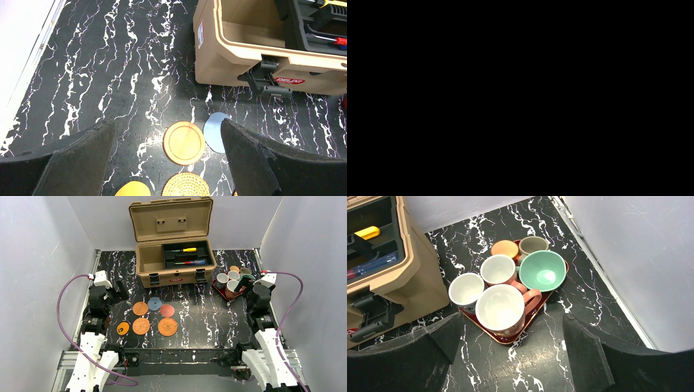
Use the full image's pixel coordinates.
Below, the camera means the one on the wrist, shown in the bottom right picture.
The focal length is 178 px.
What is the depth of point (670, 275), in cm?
26.2
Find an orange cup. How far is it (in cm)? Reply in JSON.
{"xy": [504, 249], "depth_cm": 40.5}
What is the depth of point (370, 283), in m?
0.26
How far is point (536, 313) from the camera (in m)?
0.37
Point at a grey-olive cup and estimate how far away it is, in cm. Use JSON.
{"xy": [533, 245], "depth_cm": 42.2}
